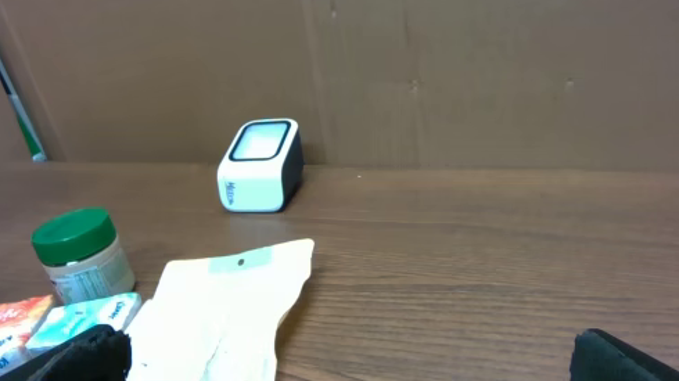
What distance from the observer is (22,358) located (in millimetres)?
372

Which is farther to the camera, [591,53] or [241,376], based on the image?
[591,53]

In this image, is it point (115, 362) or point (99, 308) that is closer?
point (115, 362)

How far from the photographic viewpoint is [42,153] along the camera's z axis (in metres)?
1.04

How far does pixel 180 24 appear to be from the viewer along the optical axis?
71.3cm

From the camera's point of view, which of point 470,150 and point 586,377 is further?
point 470,150

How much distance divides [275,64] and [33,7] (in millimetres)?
514

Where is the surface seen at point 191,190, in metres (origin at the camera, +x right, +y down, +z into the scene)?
(-0.223, 0.000, 0.691)

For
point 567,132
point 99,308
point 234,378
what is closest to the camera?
point 234,378

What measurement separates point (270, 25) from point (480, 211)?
1.291ft

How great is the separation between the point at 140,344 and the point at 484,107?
1.540 feet

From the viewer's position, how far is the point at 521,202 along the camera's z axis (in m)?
0.51

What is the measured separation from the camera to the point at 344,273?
44.1 centimetres

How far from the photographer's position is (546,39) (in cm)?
51.6

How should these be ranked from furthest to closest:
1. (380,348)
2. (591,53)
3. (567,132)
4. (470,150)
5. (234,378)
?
(470,150) → (567,132) → (591,53) → (380,348) → (234,378)

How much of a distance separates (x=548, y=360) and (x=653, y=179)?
0.33 metres

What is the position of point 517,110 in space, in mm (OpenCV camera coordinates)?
(229, -103, 564)

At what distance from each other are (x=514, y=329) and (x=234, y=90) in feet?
1.83

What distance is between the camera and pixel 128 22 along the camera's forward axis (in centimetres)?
75.7

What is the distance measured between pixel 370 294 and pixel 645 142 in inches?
15.41

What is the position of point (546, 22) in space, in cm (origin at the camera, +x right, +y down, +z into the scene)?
(24.2, -19.5, 50.8)

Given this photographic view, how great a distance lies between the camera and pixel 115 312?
0.39 meters

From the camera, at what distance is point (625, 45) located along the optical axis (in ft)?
1.60
